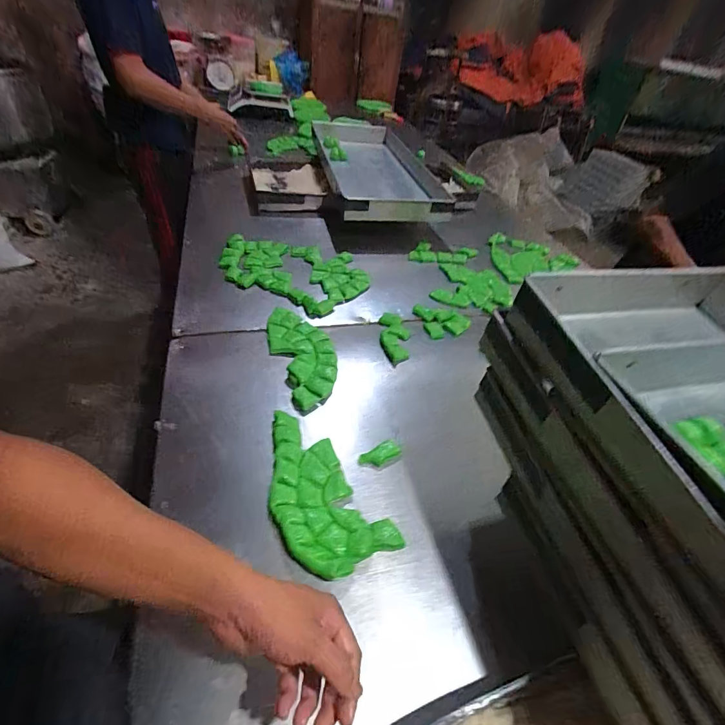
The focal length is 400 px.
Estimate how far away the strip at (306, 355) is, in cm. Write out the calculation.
Endpoints: (276, 308), (320, 405)
True size ≈ 21.4 cm
Size in pixels = √((320 − 276)² + (405 − 308)²) = 107 px
Depth = focal length × true size / size in pixels = 400 × 21.4 / 107 = 80.0 cm
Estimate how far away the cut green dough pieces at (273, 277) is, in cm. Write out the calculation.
Endpoints: (218, 263), (368, 289)
True size ≈ 39.4 cm
Size in pixels = √((368 − 218)² + (289 − 263)²) = 152 px
Depth = focal length × true size / size in pixels = 400 × 39.4 / 152 = 103.7 cm
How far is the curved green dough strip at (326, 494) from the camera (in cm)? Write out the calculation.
Endpoints: (278, 410), (388, 551)
True size ≈ 26.1 cm
Size in pixels = √((388 − 278)² + (551 − 410)²) = 179 px
Depth = focal length × true size / size in pixels = 400 × 26.1 / 179 = 58.3 cm
